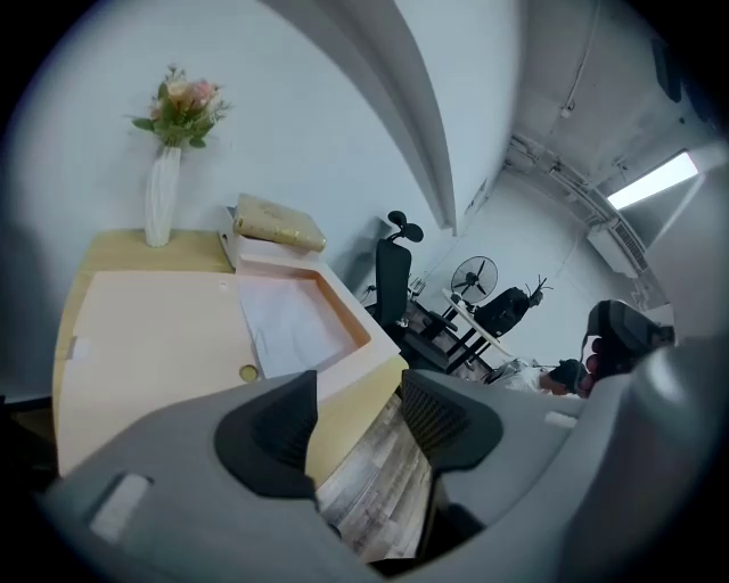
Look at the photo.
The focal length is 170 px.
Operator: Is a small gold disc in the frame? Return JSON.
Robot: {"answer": true}
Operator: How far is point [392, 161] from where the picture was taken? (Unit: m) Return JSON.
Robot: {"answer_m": 0.757}
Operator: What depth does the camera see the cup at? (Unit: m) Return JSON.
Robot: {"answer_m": null}
